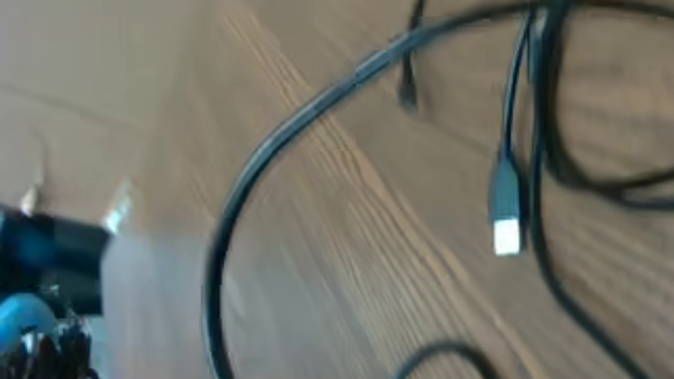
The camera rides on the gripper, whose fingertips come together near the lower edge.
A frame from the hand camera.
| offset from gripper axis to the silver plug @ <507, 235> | right 39 mm and down 101 mm |
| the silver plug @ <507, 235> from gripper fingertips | 213 mm |
